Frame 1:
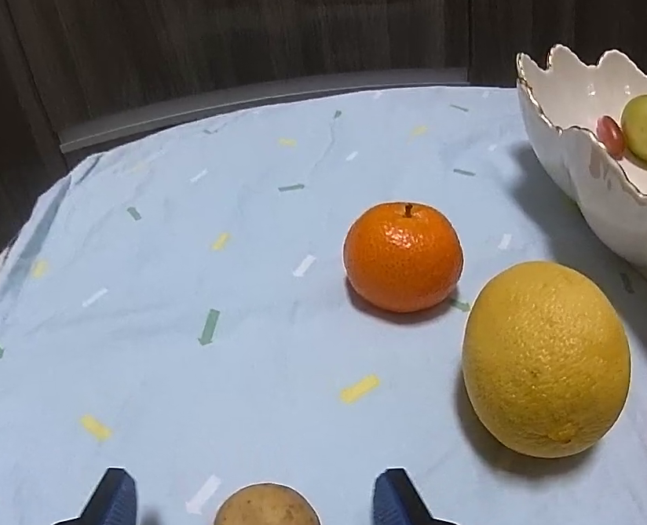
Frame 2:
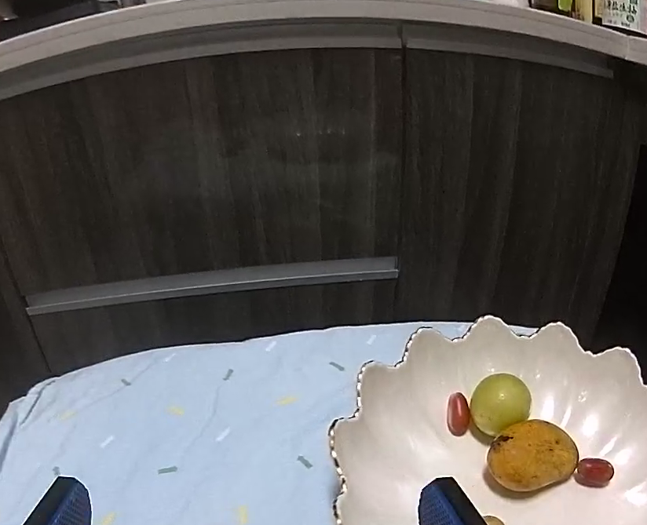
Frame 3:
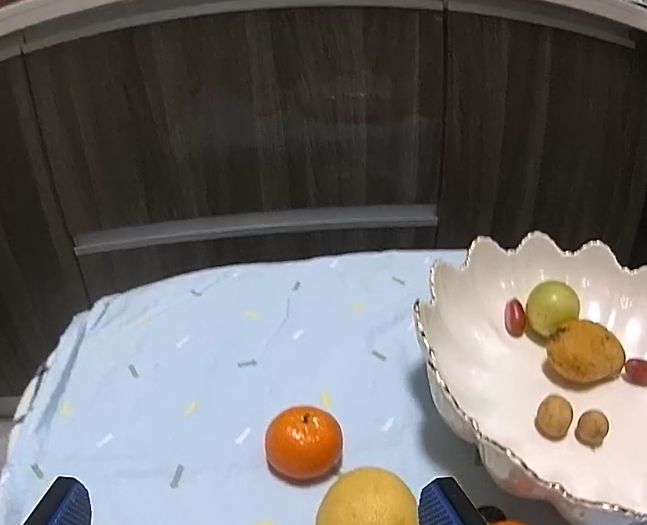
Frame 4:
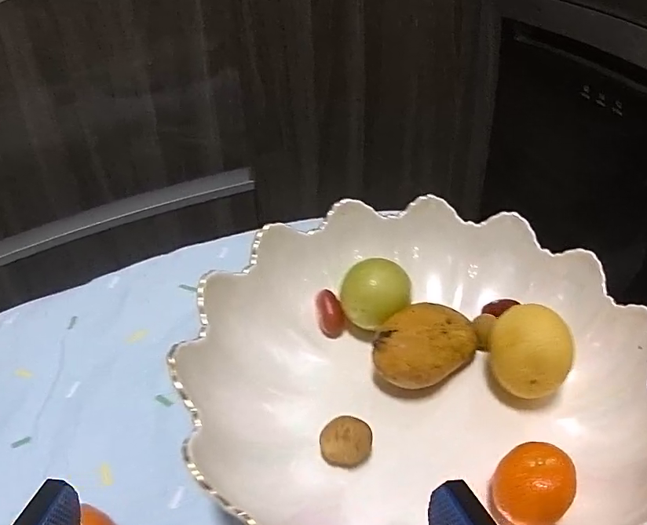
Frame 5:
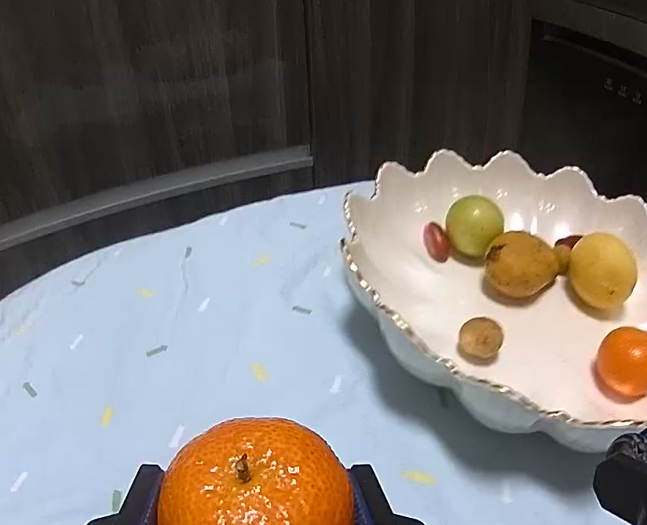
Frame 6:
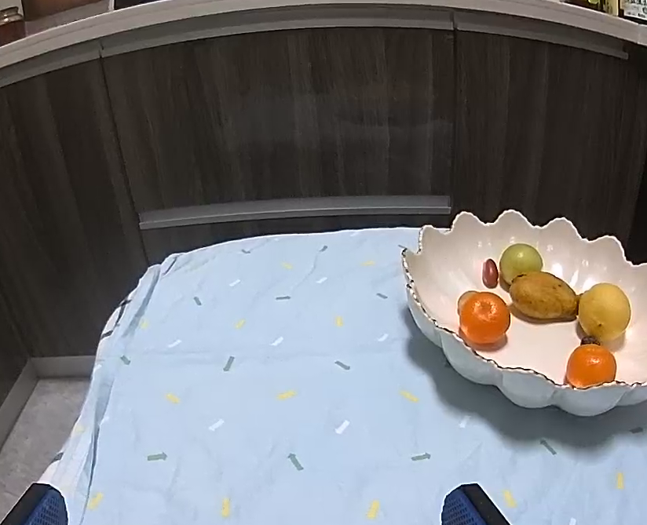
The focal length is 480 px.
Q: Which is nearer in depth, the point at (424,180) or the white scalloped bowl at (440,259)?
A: The white scalloped bowl at (440,259).
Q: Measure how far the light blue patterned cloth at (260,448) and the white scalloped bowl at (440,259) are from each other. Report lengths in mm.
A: 274 mm.
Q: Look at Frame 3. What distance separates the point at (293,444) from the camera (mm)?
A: 261 mm.
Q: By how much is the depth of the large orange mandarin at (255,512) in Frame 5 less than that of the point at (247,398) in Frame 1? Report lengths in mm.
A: 73 mm.
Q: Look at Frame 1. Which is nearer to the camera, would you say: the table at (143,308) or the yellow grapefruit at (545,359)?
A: The yellow grapefruit.
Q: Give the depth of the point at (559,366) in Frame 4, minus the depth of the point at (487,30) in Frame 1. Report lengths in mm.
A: -357 mm.
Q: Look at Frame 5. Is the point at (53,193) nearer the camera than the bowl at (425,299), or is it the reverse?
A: The bowl at (425,299).
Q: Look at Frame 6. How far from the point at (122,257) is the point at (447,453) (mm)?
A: 788 mm.
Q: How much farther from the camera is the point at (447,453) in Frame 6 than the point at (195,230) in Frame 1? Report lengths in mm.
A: 80 mm.
